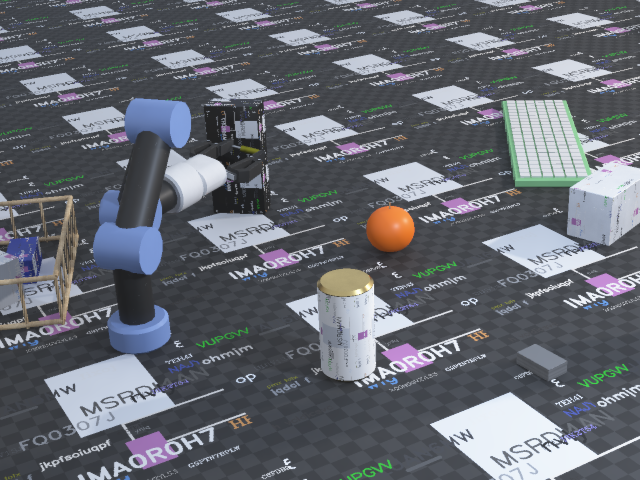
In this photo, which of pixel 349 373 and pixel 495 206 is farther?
pixel 495 206

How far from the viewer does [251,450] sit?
111.6cm

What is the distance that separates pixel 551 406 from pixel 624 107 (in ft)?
3.600

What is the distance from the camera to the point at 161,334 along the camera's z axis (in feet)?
4.300

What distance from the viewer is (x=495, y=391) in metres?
1.197

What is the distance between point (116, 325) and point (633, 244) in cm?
76.0

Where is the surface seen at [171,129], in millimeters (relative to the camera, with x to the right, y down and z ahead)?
(-185, -138, 1289)

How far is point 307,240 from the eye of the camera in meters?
1.591

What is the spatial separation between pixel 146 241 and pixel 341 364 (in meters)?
0.281

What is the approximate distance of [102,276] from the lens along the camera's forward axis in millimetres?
1511

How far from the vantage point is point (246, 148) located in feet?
5.215

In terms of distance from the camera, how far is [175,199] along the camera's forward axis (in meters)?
1.444

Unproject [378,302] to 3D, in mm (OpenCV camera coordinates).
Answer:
(79, 85, 1402)

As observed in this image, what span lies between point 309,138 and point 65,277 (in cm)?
69.7

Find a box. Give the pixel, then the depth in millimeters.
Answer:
[605,204], 1504 millimeters

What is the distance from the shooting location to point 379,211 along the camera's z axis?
4.993 feet

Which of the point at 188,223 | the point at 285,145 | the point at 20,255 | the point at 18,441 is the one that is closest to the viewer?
the point at 18,441

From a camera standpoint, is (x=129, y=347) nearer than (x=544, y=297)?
Yes
